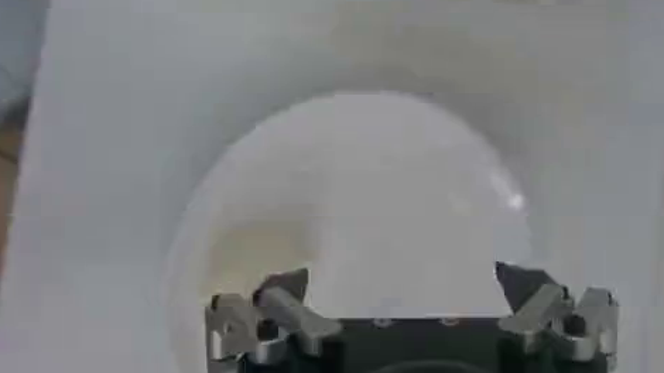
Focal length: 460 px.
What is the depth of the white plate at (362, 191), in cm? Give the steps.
Physical span ≈ 28.4 cm
Edges: (169, 295), (505, 170)
Span in the image = sqrt((505 - 169)^2 + (295 - 170)^2) = 358 px
Depth = focal length * physical span / span in the image = 460 * 28.4 / 358 = 36.5 cm
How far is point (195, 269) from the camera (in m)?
0.34
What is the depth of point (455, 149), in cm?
39.2
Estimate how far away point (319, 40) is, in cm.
37.9
